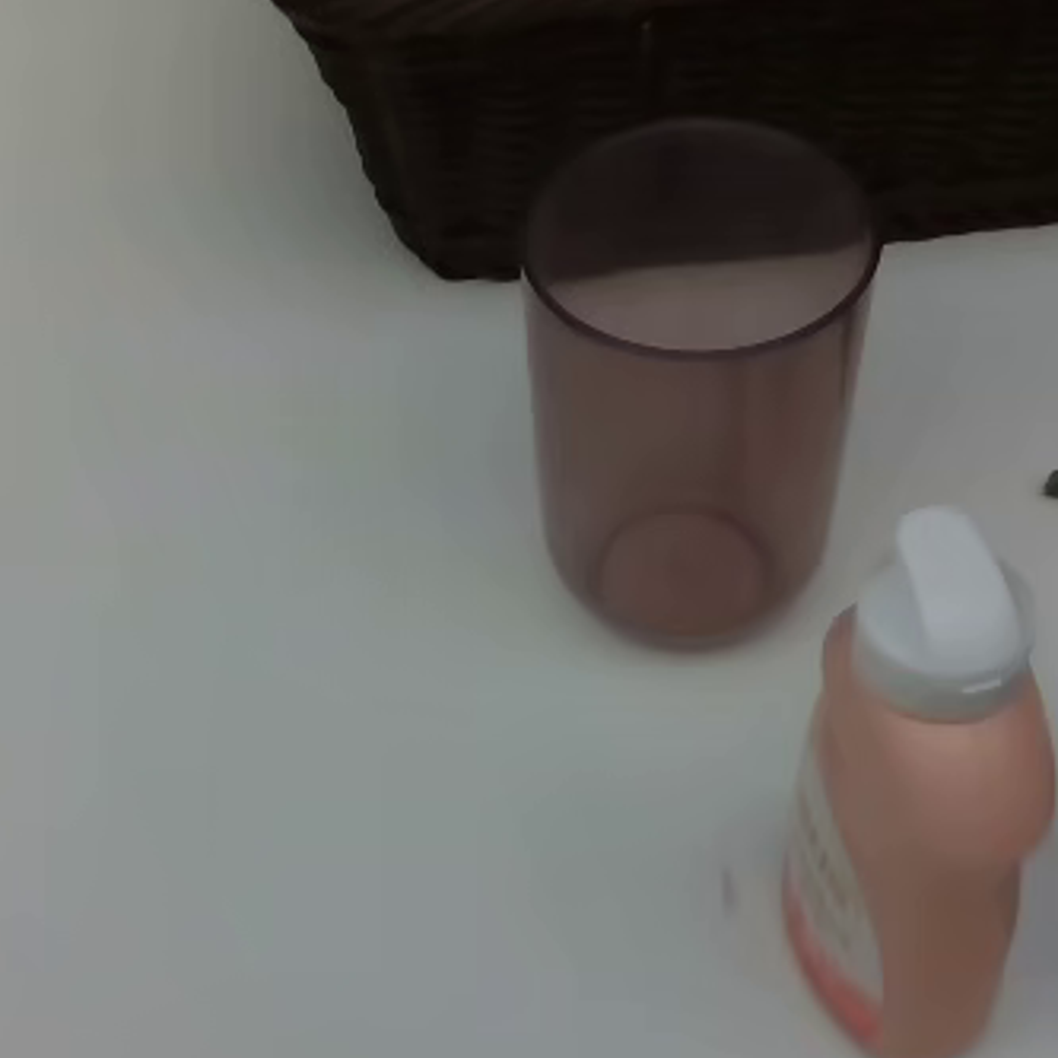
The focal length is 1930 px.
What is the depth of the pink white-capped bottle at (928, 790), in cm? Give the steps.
Real size ≈ 3.6 cm
Edge pixels: (802, 765), (1051, 815)
Size in pixels = √((1051 - 802)² + (815 - 765)²) = 254 px
Depth = focal length · real size / size in pixels = 1930 · 3.6 / 254 = 27.4 cm
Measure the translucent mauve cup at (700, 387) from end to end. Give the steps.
Real size ≈ 9.2 cm
Edge pixels: (700, 119), (700, 649)
Size in pixels = 649 - 119 = 530 px
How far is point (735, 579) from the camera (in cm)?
33.7
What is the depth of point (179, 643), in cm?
36.3
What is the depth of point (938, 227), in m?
0.417
